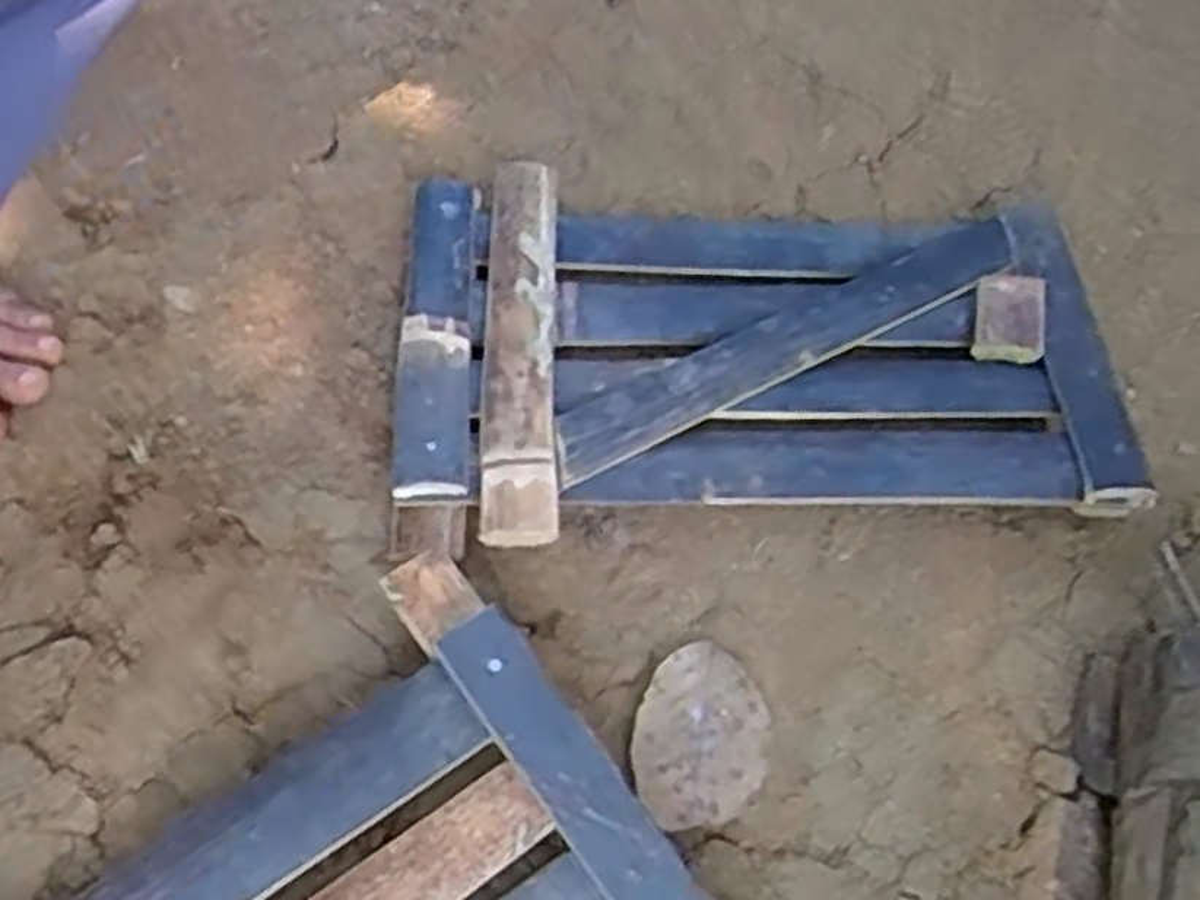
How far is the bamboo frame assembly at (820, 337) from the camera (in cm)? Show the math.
Endpoints: (394, 381), (1103, 337)
Physical size ~ 36.2 cm
Size in the image = sqrt((1103 - 394)**2 + (381 - 337)**2) = 710 px
Focal length ~ 1140 px
Distance = focal length * physical size / size in the image = 1140 * 36.2 / 710 = 58.1 cm
